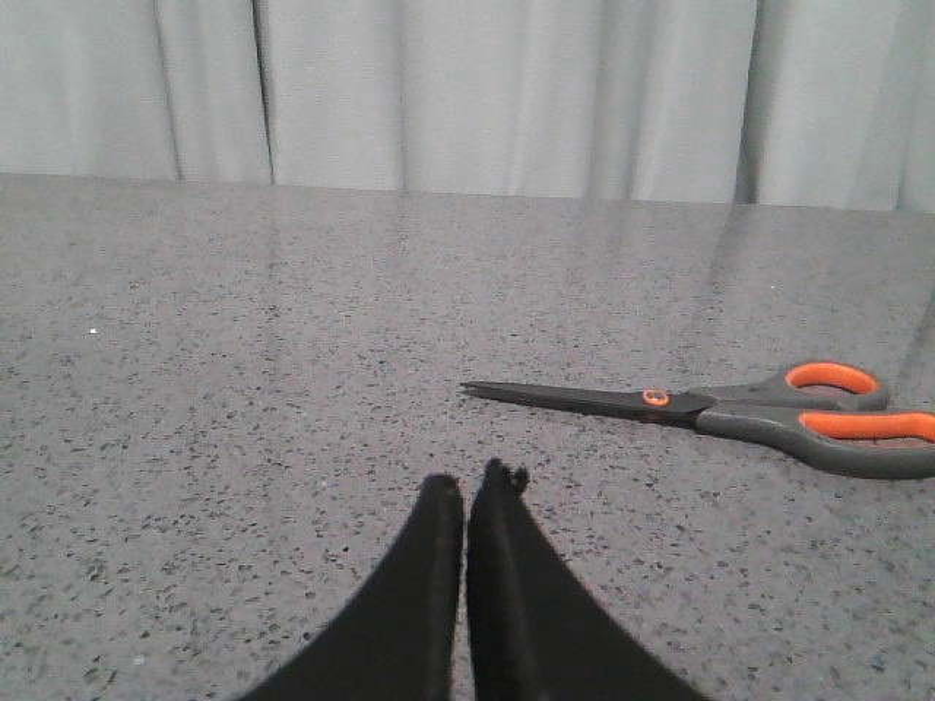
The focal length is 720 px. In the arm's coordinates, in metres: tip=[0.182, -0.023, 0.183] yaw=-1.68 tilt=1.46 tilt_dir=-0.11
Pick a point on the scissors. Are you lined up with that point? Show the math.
Scissors: pixel (820, 409)
Spot straight below the gripper: below the image
Offset right in the image ≈ 0.162 m
Offset up in the image ≈ 0.174 m
Image right, in the arm's axes = (cos(yaw), sin(yaw)) = (cos(-1.68), sin(-1.68)) = (-0.109, -0.994)
Image up, in the arm's axes = (-sin(yaw), cos(yaw)) = (0.994, -0.109)
Move = offset right × image right + offset up × image up = 0.162 × (-0.109, -0.994) + 0.174 × (0.994, -0.109) = (0.155, -0.180) m
Target = tip + move = (0.182, -0.023) + (0.155, -0.180) = (0.337, -0.203) m
Length of the move = √(0.155² + (-0.180)²) = 0.238 m
Lined up (within 0.02 m)? 0.238 ≥ 0.02, so no
